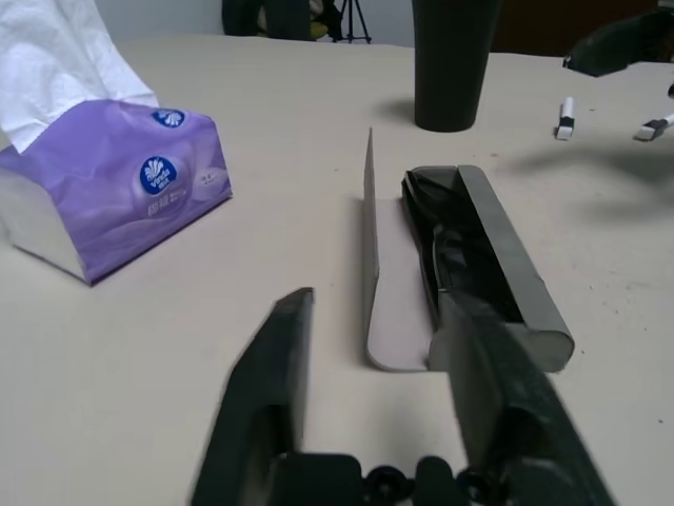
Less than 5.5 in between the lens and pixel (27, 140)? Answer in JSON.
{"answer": false}
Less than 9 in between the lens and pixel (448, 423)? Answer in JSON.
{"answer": true}
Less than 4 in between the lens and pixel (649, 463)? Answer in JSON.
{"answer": false}
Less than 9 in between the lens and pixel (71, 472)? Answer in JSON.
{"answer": true}
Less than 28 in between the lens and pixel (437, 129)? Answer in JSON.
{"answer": true}
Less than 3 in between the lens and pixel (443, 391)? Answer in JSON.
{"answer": false}
